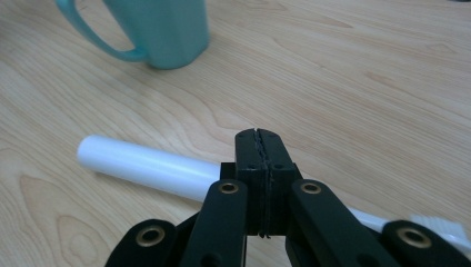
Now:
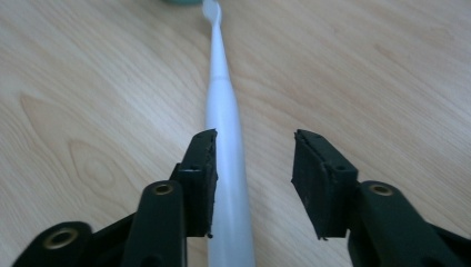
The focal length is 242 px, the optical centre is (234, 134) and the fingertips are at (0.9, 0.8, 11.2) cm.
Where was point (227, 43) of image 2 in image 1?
[211, 97]
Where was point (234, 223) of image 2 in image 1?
out of view
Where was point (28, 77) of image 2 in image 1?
[29, 157]
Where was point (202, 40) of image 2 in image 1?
[187, 98]
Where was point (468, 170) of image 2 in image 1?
out of view
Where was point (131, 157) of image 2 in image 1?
[115, 227]
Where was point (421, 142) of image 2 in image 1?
[443, 172]
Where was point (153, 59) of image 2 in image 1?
[141, 123]
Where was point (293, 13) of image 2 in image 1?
[276, 58]
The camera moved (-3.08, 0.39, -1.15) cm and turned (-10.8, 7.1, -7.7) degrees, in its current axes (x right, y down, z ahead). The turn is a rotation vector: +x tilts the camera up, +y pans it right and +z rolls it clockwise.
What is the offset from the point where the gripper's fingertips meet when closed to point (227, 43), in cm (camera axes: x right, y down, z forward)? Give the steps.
In image 1: (211, 97)
Lens distortion: small
With the camera's turn undone = (211, 97) rotated by (10.8, -7.1, 7.7) degrees = (187, 42)
Shift in x = 187 - 227 = -40 px
Pixels from centre = 187 - 234 = -47 px
Depth = (focal length × move right - pixels from centre × move ahead) / shift = (242 × (-3.08) - (-47) × (-1.15)) / (-40) = (-745.36 - 54.05) / (-40) = -799.41 / (-40) = 20.0 cm
Right of the camera = (x - centre x) × depth / focal length = (227 - 234) × 20.0 / 242 = -0.6 cm
Down from the camera = (y - centre y) × depth / focal length = (43 - 134) × 20.0 / 242 = -7.5 cm
From the fingertips = (right, down, depth) - fingertips = (-0.6, -7.5, 20.0) - (0.9, 0.8, 11.2) = (-1.5, -8.3, 8.8) cm
Is that point where the fingertips would close? no
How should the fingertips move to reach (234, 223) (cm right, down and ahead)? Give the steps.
In image 1: out of view, so can't triangulate
Depth by eye ≈ 13.8 cm
Right of the camera = (x - centre x) × depth / focal length = (234 - 234) × 13.8 / 242 = 0.0 cm
Down from the camera = (y - centre y) × depth / focal length = (223 - 134) × 13.8 / 242 = 5.1 cm
From the fingertips = (right, down, depth) - fingertips = (0.0, 5.1, 13.8) - (0.9, 0.8, 11.2) = (-0.9, 4.3, 2.6) cm
Is that point where the fingertips would close? no
